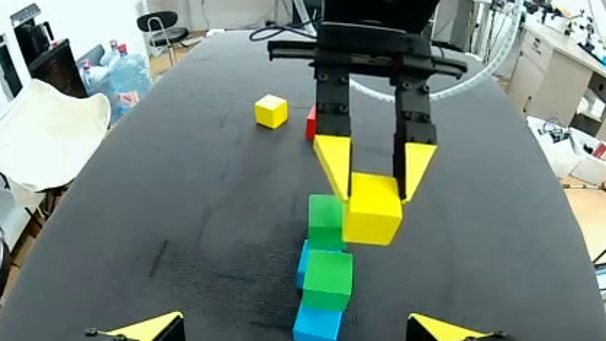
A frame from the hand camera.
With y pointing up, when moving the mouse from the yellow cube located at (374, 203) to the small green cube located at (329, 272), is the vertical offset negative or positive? Negative
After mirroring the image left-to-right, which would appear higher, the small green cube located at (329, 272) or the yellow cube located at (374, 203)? The yellow cube
